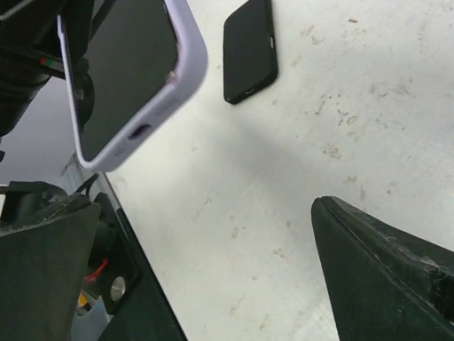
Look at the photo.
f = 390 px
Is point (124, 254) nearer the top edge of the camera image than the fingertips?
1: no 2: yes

1: no

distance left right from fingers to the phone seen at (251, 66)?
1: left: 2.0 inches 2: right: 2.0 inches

2: right: 2.0 inches

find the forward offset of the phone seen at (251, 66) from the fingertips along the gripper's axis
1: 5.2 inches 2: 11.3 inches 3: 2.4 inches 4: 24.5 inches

2: 11.3 inches

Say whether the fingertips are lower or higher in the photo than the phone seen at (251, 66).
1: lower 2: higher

1: lower

